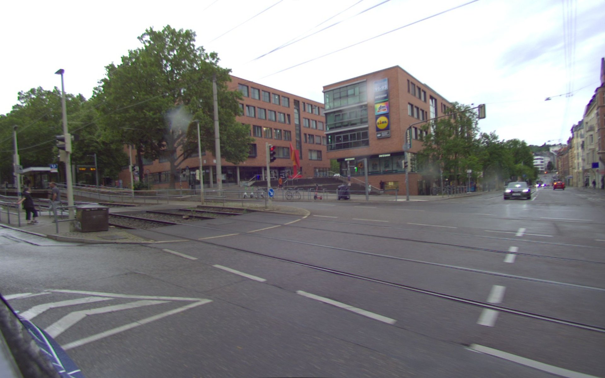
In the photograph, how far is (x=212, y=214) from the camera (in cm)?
1614

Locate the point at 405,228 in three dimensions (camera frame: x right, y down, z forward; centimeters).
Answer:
(309, 114, 904)

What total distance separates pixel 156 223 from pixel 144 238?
503 cm

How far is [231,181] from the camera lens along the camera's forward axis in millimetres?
52578

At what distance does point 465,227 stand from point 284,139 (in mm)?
54192

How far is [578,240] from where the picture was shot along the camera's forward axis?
22.9 feet

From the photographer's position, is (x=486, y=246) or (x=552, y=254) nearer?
(x=552, y=254)

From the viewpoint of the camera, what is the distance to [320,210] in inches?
613

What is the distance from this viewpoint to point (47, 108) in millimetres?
53661

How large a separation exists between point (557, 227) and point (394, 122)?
35.7 meters

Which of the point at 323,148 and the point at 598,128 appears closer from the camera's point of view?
the point at 598,128

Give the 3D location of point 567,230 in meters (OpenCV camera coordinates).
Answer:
(7.17, 1.09, 8.35)

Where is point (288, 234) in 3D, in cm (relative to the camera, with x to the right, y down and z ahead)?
(-25, 126, 869)

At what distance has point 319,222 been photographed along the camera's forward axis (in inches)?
429

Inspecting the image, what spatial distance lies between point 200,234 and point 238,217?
4.15m

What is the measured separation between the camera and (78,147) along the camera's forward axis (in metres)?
47.2

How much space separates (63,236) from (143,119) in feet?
71.8

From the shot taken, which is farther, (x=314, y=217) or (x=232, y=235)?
(x=314, y=217)

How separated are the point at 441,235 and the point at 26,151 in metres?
67.3

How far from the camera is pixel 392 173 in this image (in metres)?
45.0

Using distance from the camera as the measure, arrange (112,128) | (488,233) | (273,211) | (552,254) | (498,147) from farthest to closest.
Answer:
(498,147) > (112,128) > (273,211) > (488,233) > (552,254)

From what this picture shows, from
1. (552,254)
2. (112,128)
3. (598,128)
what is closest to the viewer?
(552,254)

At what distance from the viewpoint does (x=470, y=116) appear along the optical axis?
44.1 m
